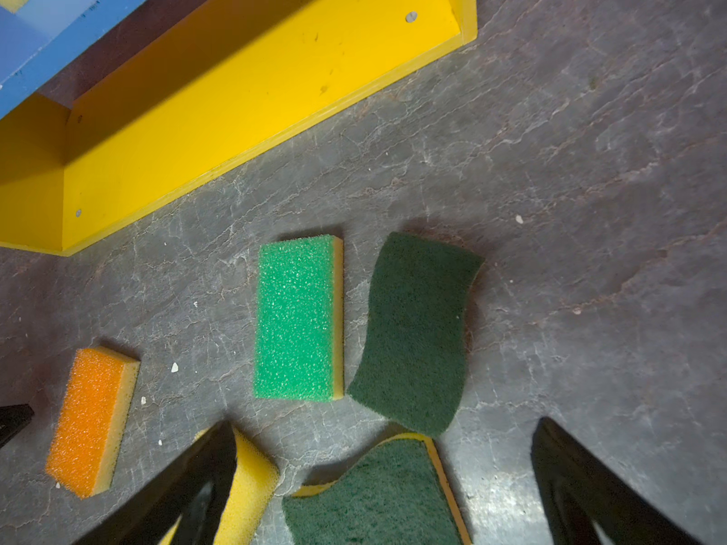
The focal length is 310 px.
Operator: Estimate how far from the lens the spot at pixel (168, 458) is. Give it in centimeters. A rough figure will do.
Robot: about 29 cm
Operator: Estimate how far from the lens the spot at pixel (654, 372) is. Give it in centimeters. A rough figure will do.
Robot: about 16 cm
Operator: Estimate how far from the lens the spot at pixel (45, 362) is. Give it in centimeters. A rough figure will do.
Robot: about 39 cm
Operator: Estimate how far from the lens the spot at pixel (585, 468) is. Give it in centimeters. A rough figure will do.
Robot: about 7 cm
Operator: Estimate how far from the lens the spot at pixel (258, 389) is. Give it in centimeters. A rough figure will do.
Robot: about 24 cm
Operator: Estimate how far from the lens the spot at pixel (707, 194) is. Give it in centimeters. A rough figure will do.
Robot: about 16 cm
